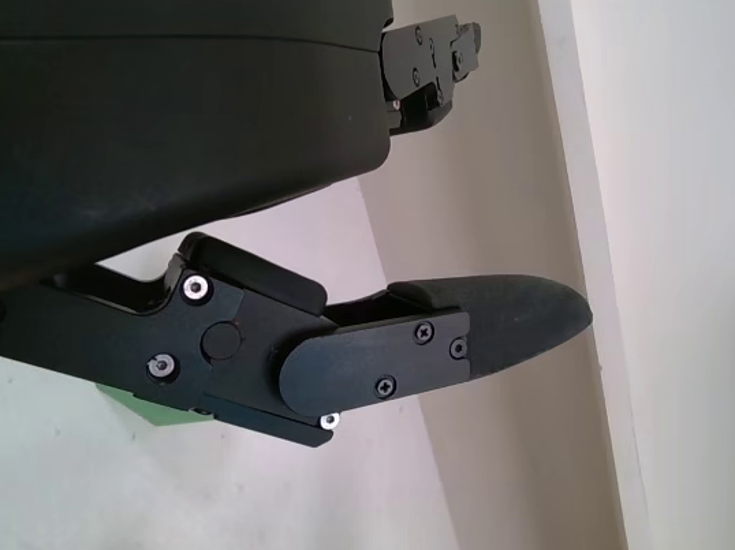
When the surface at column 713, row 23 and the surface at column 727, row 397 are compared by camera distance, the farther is the surface at column 727, row 397.
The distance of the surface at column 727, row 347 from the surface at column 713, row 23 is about 30.7 cm.
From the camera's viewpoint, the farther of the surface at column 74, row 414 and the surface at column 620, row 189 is the surface at column 620, row 189.
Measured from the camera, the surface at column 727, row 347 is 55.2 cm away.
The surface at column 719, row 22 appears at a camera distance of 46.3 cm.
